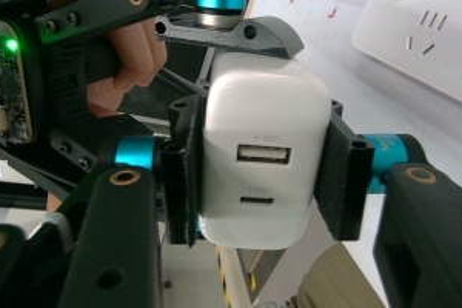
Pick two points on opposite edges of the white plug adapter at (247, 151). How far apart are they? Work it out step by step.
Actual span ~ 3.1 cm
Endpoints: (204, 145), (318, 162)
Span in pixels = sqrt((318 - 204)**2 + (162 - 145)**2) = 115 px
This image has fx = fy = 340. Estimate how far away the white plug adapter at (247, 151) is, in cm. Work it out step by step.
Depth = focal length * actual span / span in pixels = 340 * 3.1 / 115 = 9.2 cm
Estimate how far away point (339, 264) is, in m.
0.413
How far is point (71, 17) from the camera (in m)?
0.106
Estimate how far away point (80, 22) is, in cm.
10.6
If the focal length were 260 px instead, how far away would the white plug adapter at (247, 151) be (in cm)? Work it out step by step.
Depth = focal length * actual span / span in pixels = 260 * 3.1 / 115 = 7.0 cm
